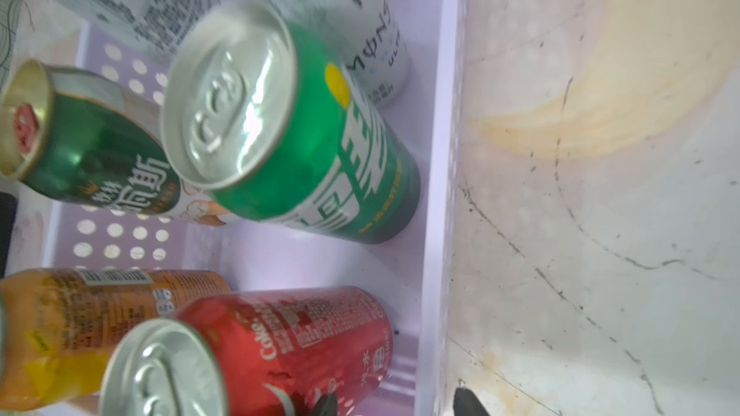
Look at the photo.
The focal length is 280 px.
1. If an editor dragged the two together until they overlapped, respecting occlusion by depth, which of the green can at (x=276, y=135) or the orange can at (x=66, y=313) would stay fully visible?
the green can
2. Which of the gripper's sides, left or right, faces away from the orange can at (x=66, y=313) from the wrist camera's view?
right
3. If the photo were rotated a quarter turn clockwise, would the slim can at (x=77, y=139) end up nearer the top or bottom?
top
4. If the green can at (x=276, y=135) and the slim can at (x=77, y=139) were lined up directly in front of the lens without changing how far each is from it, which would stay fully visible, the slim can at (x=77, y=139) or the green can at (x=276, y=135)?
the green can
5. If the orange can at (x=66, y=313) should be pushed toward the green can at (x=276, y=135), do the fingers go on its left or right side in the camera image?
left
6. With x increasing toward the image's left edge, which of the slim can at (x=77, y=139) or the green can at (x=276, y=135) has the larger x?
the slim can
